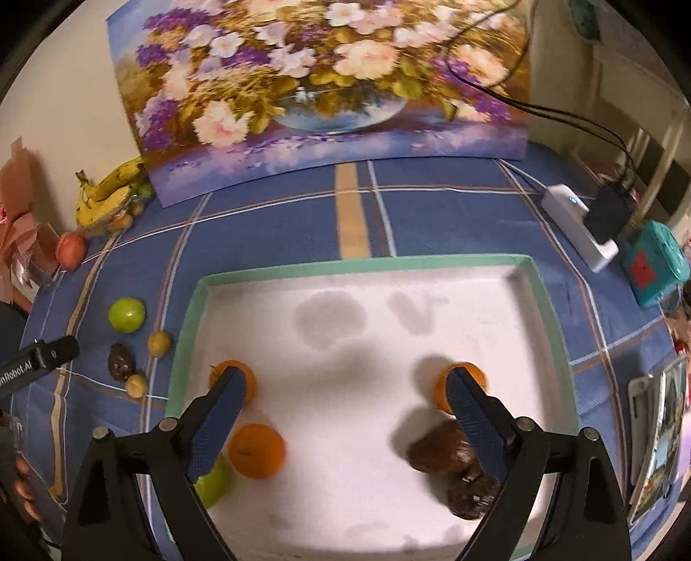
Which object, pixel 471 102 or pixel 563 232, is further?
pixel 471 102

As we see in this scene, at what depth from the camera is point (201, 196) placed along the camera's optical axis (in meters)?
0.34

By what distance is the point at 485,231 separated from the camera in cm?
23.6

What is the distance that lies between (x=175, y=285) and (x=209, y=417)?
9.08 inches

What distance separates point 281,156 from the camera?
0.31 metres

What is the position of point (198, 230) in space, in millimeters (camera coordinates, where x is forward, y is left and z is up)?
(291, 185, 83)

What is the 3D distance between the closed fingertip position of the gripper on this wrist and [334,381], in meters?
0.06

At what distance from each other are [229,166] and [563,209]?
43.7 cm

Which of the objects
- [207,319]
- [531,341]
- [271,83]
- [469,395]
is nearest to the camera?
[469,395]

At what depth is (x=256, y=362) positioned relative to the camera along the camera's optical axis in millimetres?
196

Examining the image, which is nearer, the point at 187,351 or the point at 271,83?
the point at 187,351

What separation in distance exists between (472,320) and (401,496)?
0.14 meters

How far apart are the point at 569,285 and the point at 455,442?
195 millimetres

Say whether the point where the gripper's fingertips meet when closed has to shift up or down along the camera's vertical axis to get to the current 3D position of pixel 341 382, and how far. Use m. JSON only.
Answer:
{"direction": "down", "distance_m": 0.025}

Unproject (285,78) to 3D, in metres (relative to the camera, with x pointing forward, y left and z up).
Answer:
(0.235, 0.071, 0.264)

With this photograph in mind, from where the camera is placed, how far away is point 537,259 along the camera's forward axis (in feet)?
0.70

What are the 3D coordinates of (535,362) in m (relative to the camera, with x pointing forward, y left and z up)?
(0.166, -0.152, -0.053)

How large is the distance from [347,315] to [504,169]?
313mm

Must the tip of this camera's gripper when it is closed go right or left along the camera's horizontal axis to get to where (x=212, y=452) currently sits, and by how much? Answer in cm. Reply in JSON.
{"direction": "left", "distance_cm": 4.5}

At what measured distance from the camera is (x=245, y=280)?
0.21 meters

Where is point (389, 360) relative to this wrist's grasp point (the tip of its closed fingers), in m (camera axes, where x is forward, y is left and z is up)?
(0.056, -0.031, -0.010)

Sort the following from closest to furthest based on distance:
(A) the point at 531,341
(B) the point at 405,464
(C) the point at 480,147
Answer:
1. (B) the point at 405,464
2. (A) the point at 531,341
3. (C) the point at 480,147

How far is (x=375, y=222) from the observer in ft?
0.82

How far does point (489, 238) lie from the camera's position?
23.1 centimetres

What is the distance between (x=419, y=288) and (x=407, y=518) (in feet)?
0.58

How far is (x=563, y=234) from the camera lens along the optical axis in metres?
0.23
